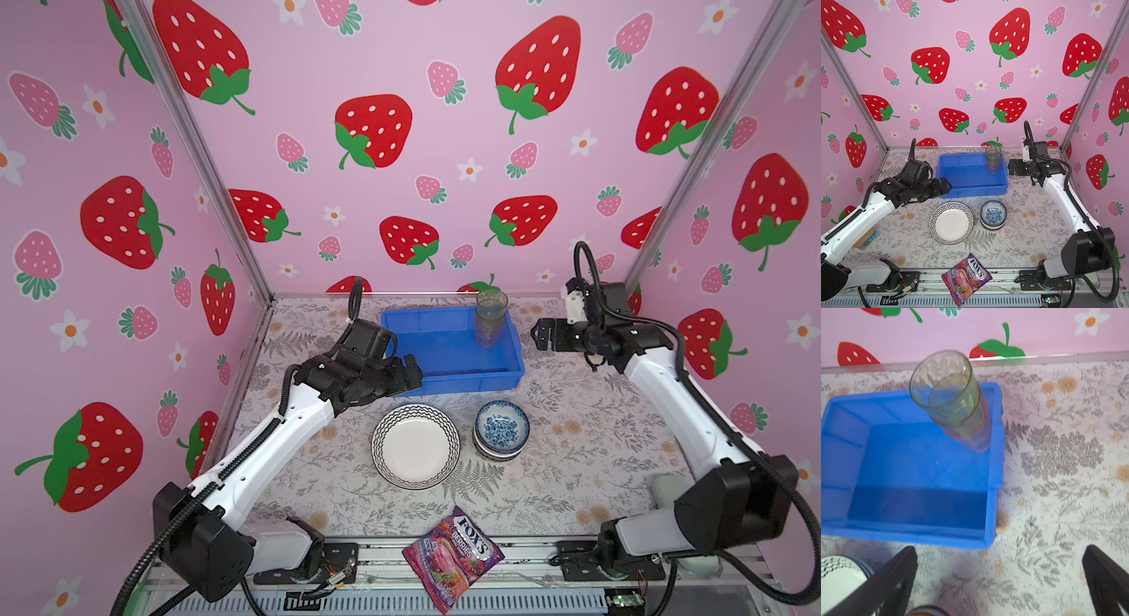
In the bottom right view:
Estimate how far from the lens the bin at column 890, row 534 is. Around 25 cm.
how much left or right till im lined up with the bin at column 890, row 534 Maybe 16 cm to the left.
